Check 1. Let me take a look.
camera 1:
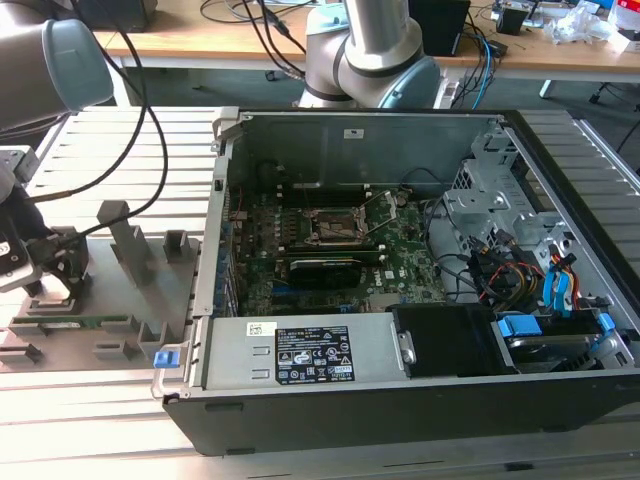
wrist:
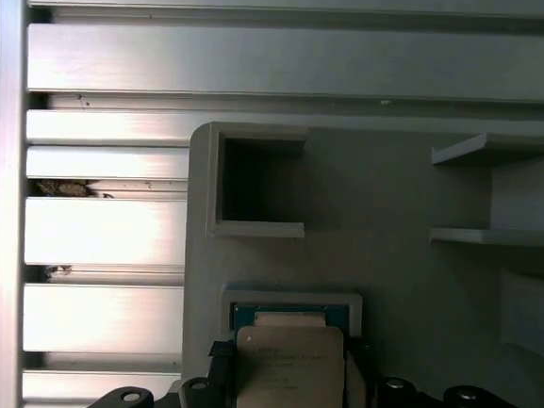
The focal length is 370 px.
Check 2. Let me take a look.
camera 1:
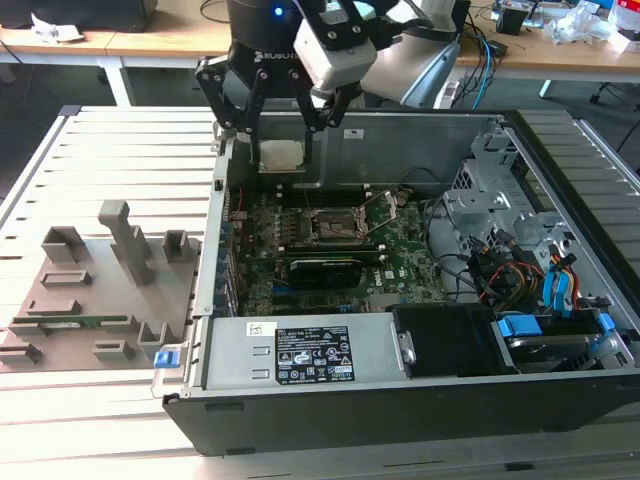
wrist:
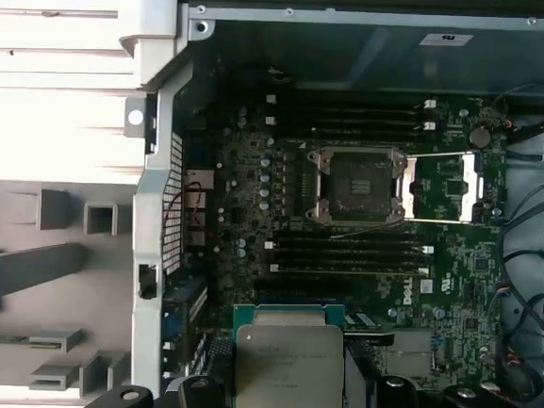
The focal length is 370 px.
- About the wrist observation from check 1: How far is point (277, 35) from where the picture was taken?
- 17.1 cm
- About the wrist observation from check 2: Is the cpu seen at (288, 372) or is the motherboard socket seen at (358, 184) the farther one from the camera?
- the motherboard socket
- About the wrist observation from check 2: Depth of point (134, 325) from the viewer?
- 20.7 cm
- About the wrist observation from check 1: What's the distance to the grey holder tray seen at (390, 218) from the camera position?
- 16.4 cm
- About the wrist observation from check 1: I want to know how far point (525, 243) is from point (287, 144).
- 8.9 cm
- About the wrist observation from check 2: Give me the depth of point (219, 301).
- 36.1 cm
